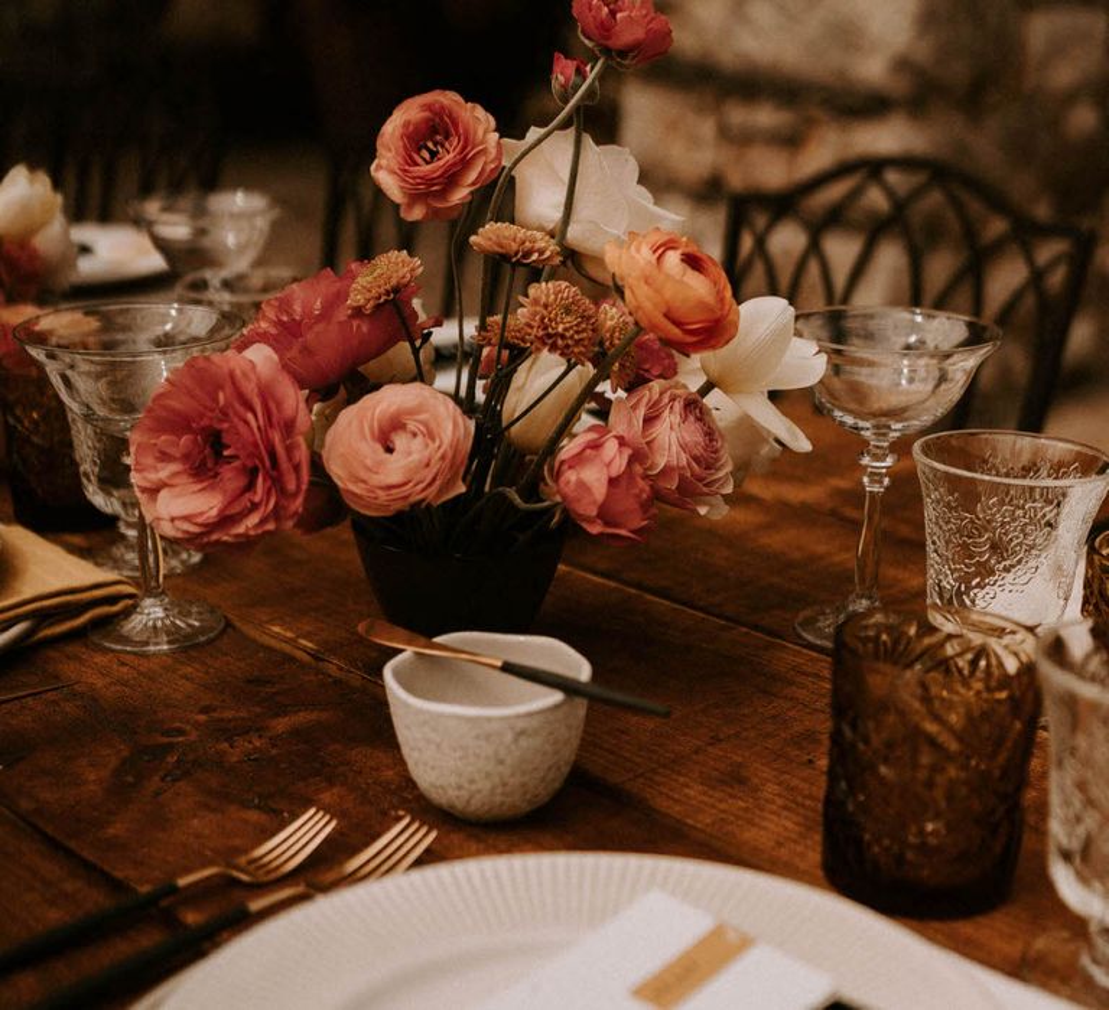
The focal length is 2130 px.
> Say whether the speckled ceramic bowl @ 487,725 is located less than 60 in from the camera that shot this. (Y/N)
Y
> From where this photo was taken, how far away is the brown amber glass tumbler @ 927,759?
~28.8 in
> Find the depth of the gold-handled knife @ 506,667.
~31.5 in
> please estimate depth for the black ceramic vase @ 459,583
~35.7 in
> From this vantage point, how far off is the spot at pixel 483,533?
~35.7 in
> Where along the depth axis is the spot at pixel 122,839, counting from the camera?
~31.3 in
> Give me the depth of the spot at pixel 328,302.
~34.9 in
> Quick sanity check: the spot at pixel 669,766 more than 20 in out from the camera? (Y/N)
Y
